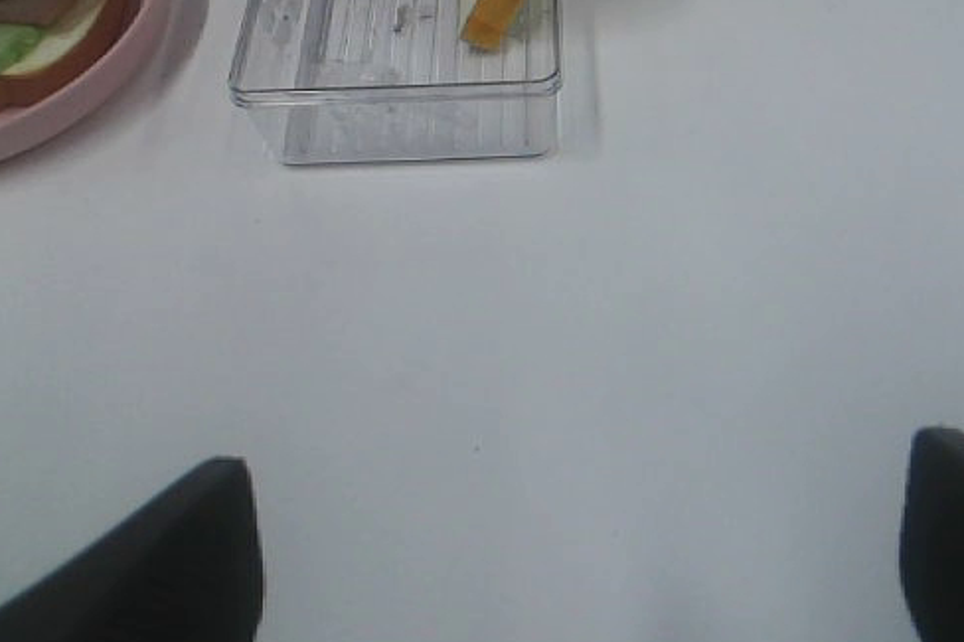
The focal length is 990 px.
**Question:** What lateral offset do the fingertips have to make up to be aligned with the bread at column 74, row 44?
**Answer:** left 21.0 centimetres

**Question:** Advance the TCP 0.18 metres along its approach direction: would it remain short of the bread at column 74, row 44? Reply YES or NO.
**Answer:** YES

